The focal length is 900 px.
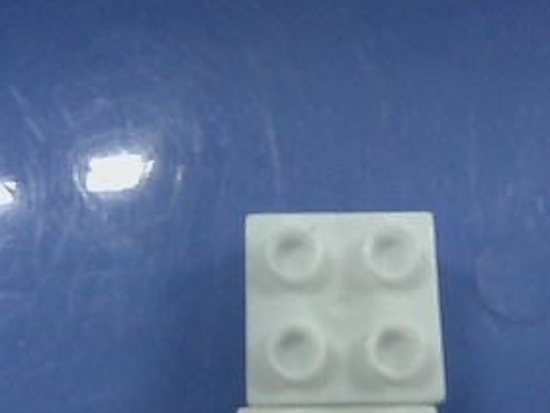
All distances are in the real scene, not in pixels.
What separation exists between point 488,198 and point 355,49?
0.132 ft

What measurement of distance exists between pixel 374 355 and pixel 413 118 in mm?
56

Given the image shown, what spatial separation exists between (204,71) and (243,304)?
0.159 ft

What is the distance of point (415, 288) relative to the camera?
0.15m

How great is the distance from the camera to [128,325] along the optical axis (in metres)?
0.17

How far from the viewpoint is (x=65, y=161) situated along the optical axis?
17.6cm

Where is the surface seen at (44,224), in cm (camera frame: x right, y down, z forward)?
(-4.4, 0.3, 17.2)

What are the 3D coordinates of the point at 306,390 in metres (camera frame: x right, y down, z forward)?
(0.005, 0.029, 0.142)

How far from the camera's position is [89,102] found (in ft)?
0.59

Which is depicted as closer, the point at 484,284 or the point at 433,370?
the point at 433,370

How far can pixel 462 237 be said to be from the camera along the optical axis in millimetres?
171

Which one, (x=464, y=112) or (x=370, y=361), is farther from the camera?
(x=464, y=112)

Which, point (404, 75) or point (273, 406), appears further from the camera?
point (404, 75)

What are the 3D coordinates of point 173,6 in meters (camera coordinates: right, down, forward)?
(-0.021, -0.041, 0.187)

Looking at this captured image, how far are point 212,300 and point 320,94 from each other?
0.05 meters

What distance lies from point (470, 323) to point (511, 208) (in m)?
0.02

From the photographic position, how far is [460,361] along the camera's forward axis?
164 millimetres

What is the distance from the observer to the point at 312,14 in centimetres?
18.6

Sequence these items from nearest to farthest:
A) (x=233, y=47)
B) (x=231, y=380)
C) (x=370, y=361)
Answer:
(x=370, y=361), (x=231, y=380), (x=233, y=47)

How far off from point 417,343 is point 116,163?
0.07 metres

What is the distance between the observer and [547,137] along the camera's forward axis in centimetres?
17.8

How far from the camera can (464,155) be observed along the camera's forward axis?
6.95 inches

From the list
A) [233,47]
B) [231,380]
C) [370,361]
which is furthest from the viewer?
[233,47]
